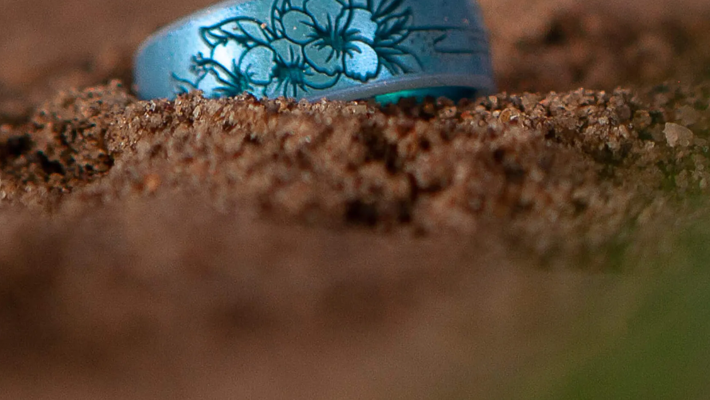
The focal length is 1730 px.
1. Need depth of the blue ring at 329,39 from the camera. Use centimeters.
10.3cm
